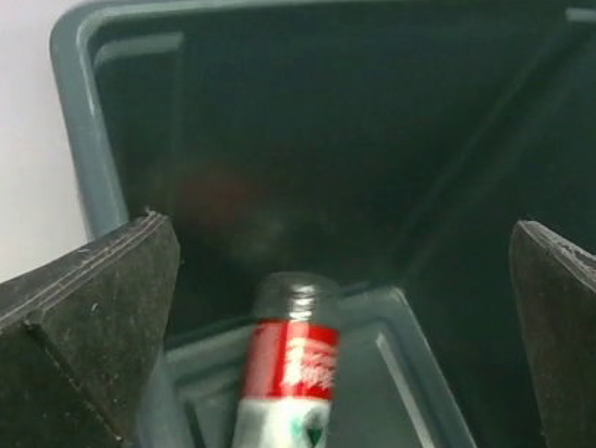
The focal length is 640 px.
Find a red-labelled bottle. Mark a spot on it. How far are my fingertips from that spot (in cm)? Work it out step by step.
Where the fingertips would meet: at (339, 230), depth ~ 14.9 cm
Red-labelled bottle: at (280, 438), depth ~ 42.7 cm
Forward = object depth - fingertip depth = 42.7 - 14.9 = 27.8 cm
Right of the fingertips ~ -4.9 cm
Down from the fingertips ~ 17.0 cm
Distance = sqrt(forward**2 + right**2 + down**2) = sqrt(27.8**2 + (-4.9)**2 + 17.0**2) = 33.0 cm
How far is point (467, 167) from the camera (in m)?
0.462
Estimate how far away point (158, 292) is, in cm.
13.9
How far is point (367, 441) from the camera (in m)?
0.513
